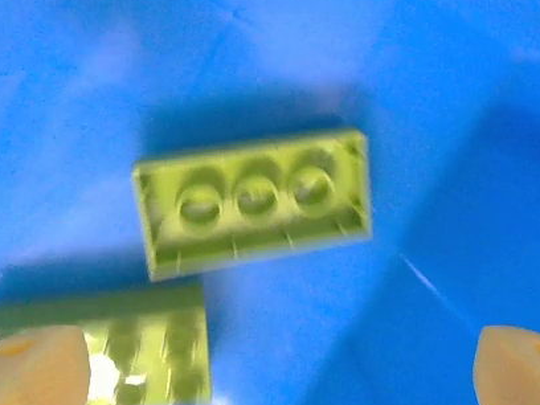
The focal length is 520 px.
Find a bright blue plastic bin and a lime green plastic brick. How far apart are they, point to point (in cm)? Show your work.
Bright blue plastic bin: pixel (69, 11), depth ≈ 13.8 cm
Lime green plastic brick: pixel (219, 207), depth ≈ 14.6 cm
Gap in the image plane ≈ 6.6 cm
Depth gap = 14.6 - 13.8 = 0.8 cm
Straight-line distance = √(gap in the image plane² + depth gap²) = √(6.6² + 0.8²) = 6.6 cm
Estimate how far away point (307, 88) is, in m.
0.155
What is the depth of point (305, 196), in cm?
15.0
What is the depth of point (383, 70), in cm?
15.7
